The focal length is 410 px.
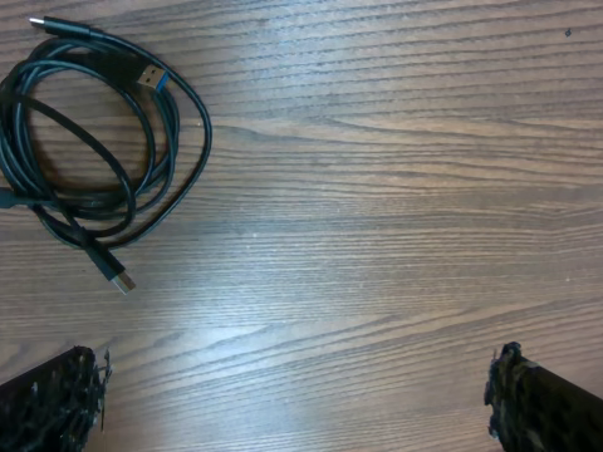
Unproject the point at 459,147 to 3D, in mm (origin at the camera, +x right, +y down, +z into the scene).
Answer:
(118, -59, 304)

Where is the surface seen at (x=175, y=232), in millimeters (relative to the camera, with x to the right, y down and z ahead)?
(-90, 5, 291)

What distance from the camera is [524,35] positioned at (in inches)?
11.12

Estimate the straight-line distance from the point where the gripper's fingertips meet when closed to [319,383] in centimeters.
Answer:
28.9

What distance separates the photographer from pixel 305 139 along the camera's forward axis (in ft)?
0.928

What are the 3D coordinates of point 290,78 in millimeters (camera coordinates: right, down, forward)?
(-7, -96, 267)

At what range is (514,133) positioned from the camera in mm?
308

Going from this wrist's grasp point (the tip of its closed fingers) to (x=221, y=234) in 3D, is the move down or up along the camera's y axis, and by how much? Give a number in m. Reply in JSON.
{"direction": "up", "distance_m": 0.028}

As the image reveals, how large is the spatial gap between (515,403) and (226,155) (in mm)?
230

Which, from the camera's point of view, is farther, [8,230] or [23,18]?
[8,230]

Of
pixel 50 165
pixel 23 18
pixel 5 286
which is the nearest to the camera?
pixel 23 18

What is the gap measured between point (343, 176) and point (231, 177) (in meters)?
0.080

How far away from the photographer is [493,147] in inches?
12.16

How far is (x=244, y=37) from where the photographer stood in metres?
0.253

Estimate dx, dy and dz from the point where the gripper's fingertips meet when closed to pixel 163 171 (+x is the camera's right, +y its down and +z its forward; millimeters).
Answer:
(-90, -70, 176)

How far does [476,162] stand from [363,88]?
0.353 ft

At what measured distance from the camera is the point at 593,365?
0.416 meters

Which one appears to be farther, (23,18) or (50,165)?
(50,165)

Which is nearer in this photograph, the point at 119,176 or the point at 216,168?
the point at 119,176

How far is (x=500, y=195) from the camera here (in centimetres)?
32.5

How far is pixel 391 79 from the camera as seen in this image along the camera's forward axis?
278mm

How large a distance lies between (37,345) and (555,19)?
1.456 ft

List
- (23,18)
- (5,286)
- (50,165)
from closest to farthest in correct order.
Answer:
(23,18), (50,165), (5,286)

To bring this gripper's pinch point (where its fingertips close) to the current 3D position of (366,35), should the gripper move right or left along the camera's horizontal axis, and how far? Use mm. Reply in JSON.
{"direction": "right", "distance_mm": 43}

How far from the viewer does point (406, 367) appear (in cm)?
37.3

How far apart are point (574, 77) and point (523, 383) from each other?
302mm

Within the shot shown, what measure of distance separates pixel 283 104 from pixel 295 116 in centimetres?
1.1
